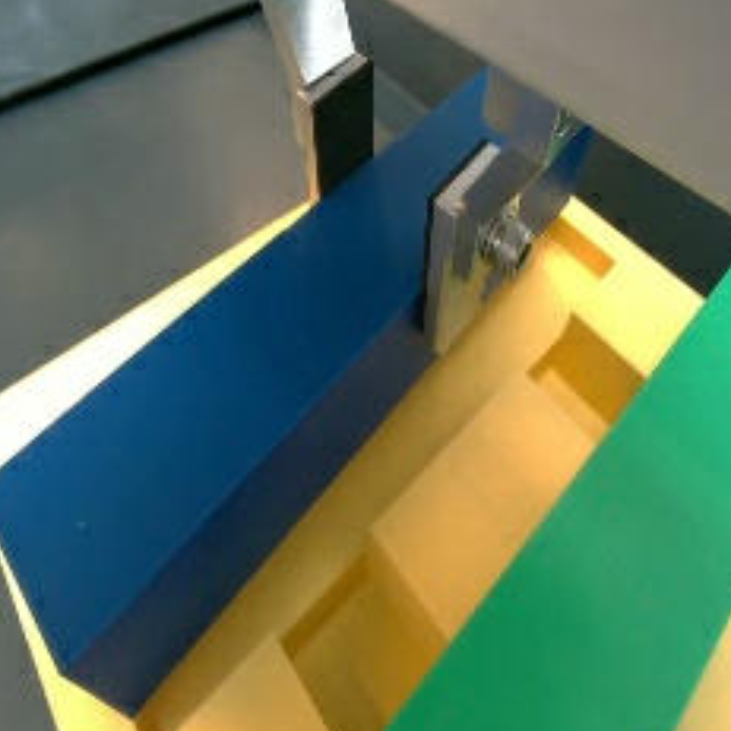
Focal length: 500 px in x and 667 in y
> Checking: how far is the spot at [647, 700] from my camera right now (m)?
Roughly 0.095 m from the viewpoint.
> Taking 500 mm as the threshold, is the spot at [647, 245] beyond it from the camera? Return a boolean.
False
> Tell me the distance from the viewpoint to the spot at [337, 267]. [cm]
Roughly 12.7 cm from the viewpoint.
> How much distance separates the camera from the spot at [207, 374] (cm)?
It's 11.0 cm away.
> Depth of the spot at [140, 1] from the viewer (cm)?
It's 35.2 cm away.
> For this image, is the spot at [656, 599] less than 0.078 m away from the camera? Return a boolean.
False
